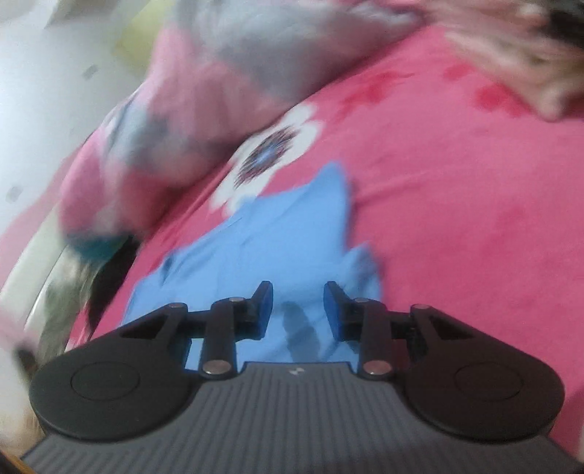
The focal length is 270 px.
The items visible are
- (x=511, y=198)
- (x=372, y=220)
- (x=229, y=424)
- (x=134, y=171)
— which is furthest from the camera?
(x=134, y=171)

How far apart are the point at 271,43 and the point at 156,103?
0.267m

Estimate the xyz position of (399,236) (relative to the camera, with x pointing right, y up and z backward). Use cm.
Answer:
(6.8, -0.7, -17.2)

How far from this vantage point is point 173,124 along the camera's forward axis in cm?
48.8

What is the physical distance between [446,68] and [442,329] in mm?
358

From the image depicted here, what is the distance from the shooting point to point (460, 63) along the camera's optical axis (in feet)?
0.878

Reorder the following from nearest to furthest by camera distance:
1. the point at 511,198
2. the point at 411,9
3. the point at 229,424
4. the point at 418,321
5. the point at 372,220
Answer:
1. the point at 229,424
2. the point at 418,321
3. the point at 511,198
4. the point at 372,220
5. the point at 411,9

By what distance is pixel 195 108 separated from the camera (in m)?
0.483

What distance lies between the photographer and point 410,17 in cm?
39.9

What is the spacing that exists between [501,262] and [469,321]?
3.6 cm

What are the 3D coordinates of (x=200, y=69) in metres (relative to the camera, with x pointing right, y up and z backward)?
(-0.194, 0.316, -0.463)

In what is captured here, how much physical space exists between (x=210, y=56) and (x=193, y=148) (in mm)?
198

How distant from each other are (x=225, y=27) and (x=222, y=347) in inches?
23.54

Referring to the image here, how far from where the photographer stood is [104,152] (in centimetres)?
53.5

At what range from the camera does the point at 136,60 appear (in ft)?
6.216

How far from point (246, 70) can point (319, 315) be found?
1.627 ft

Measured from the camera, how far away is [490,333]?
0.094m

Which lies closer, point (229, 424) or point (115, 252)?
point (229, 424)

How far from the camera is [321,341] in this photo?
134mm

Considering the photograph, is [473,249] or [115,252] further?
[115,252]

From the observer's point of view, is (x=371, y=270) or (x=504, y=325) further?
(x=371, y=270)

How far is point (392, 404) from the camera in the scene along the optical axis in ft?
0.145

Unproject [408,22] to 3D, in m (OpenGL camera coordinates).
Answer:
(0.224, 0.409, -0.402)
